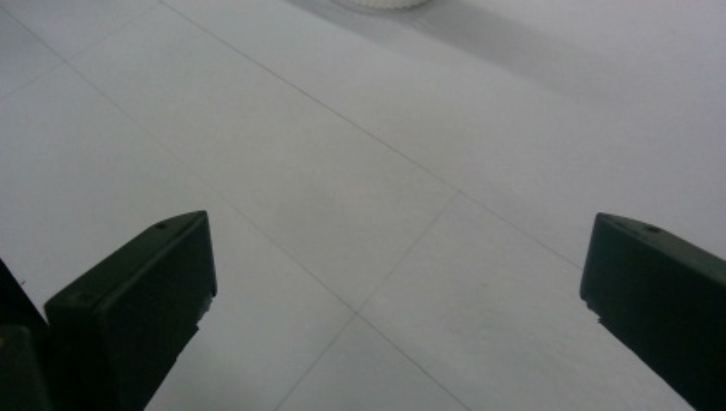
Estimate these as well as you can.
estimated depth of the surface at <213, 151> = 24.2 cm
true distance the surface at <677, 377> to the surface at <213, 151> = 24.3 cm
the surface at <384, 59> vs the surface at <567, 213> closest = the surface at <567, 213>
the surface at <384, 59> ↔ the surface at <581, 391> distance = 23.5 cm
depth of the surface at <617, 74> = 25.7 cm
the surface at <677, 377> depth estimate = 6.9 cm
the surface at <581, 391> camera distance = 16.9 cm
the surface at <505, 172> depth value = 22.4 cm
